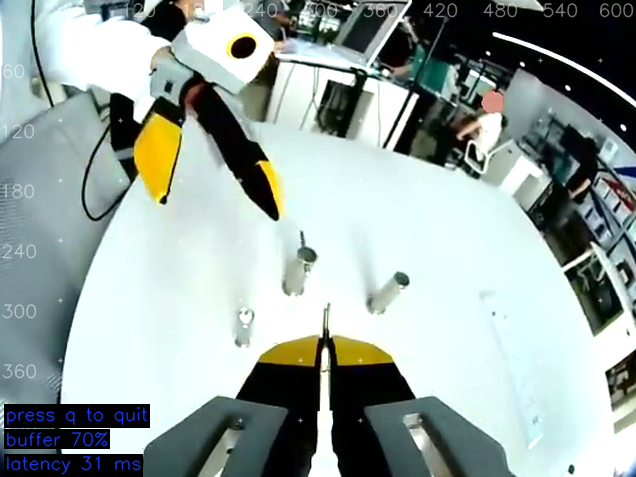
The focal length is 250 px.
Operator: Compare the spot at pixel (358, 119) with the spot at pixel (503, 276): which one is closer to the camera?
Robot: The spot at pixel (503, 276).
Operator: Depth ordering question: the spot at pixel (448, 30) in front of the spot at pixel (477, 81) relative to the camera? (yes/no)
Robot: Yes.
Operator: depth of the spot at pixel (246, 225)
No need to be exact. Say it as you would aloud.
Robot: Thirty-two centimetres.
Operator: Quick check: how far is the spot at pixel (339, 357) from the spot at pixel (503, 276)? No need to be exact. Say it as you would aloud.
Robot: Fifty-one centimetres.
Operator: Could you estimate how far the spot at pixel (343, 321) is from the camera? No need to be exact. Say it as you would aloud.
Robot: Twenty-seven centimetres.
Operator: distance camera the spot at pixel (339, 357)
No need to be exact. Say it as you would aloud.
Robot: Nine centimetres.
